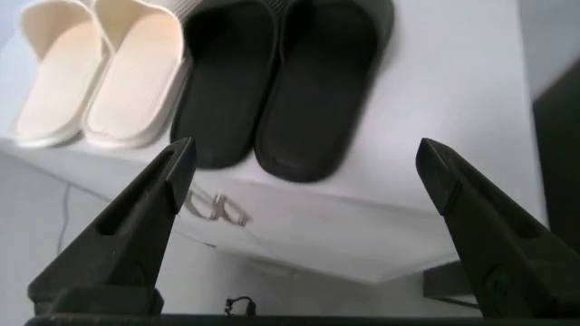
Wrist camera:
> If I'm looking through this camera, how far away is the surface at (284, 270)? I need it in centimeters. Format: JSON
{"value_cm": 89.9}
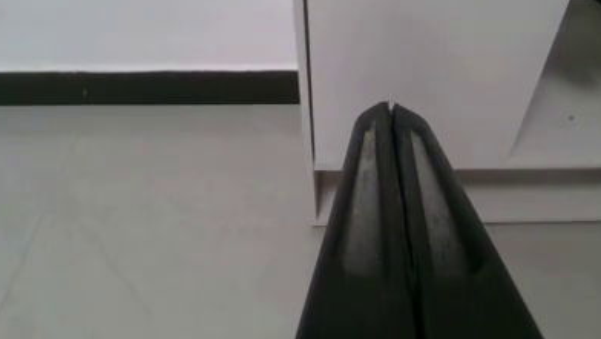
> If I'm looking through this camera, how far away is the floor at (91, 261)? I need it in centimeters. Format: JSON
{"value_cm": 65.3}
